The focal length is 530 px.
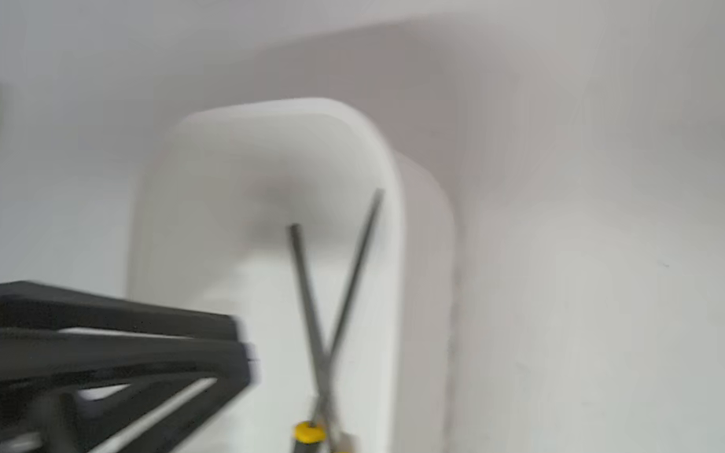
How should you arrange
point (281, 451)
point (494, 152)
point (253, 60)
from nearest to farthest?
point (494, 152) < point (281, 451) < point (253, 60)

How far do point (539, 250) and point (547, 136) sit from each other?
4.5 cm

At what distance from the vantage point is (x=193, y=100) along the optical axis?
14.07 inches

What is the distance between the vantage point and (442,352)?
227mm

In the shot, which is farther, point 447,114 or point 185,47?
point 185,47

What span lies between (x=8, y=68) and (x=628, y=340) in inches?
23.50

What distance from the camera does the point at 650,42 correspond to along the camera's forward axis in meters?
0.200

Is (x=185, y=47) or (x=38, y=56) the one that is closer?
(x=185, y=47)

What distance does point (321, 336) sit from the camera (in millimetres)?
274

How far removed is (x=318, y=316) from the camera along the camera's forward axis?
0.277m

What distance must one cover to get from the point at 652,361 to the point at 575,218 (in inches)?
2.26

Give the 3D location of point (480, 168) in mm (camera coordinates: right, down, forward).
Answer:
(54, -24, 235)

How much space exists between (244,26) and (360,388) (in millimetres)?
217

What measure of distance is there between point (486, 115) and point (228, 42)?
0.615 ft

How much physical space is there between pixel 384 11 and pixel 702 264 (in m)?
0.184

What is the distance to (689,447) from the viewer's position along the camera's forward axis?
18.0cm

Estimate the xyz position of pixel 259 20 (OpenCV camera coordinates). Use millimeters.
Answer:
(-61, -117, 328)

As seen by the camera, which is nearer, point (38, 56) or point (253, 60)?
point (253, 60)

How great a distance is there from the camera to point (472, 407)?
22.7cm

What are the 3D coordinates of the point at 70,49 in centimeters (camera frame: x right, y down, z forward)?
(-24.6, -14.0, 46.7)

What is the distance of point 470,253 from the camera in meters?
0.234

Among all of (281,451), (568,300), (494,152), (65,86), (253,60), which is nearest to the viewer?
(568,300)

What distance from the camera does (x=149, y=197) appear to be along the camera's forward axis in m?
0.282
